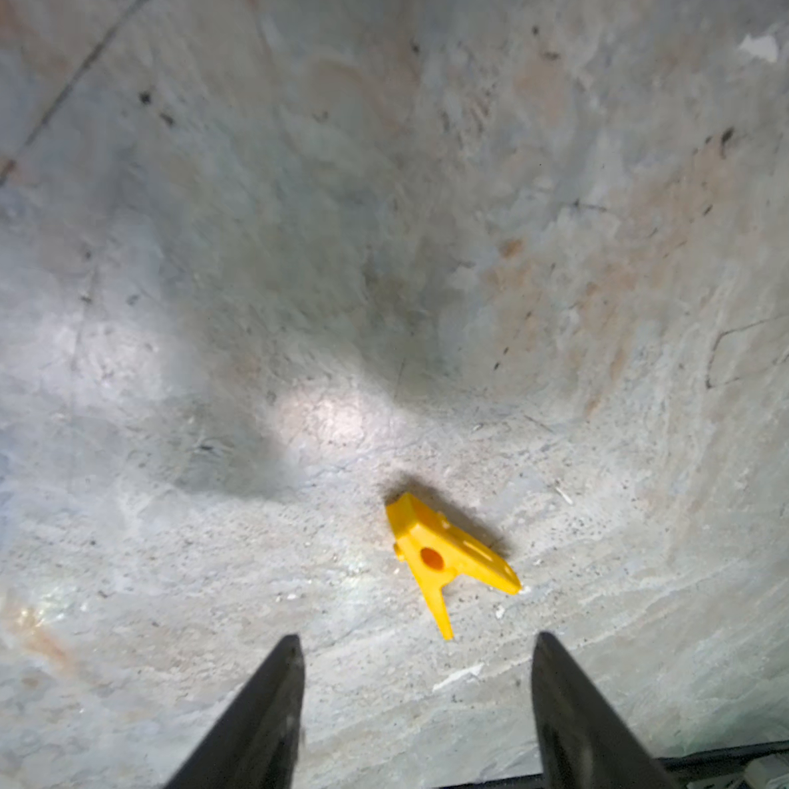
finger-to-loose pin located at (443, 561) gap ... 4 centimetres
